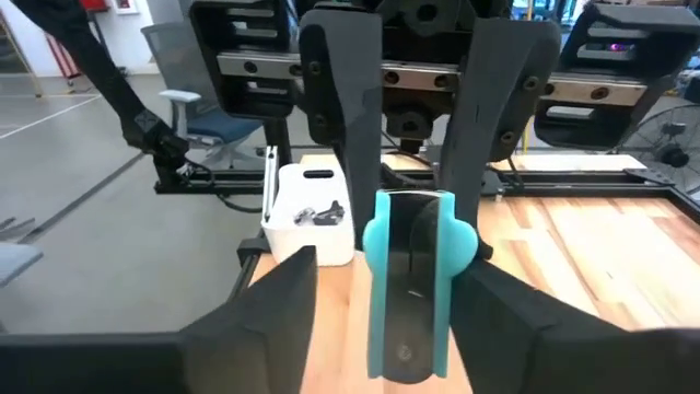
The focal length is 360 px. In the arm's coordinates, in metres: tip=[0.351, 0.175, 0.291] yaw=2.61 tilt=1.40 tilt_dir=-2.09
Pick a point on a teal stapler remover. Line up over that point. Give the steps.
Teal stapler remover: pixel (410, 278)
Spot straight below the gripper: (380, 259)
Error right in the picture ≈ 0.007 m
Error up in the picture ≈ -0.016 m
Picture right, in the arm's axes = (cos(yaw), sin(yaw)) = (cos(2.61), sin(2.61)) = (-0.862, 0.507)
Picture up, in the arm's axes = (-sin(yaw), cos(yaw)) = (-0.507, -0.862)
Move = error right × picture right + error up × picture up = 0.007 × (-0.862, 0.507) + (-0.016) × (-0.507, -0.862) = (0.002, 0.017) m
New position = tip + move = (0.351, 0.175) + (0.002, 0.017) = (0.353, 0.192) m
Distance to move = √(0.002² + 0.017²) = 0.017 m
Lined up already (within 0.02 m)? 0.017 < 0.02, so yes
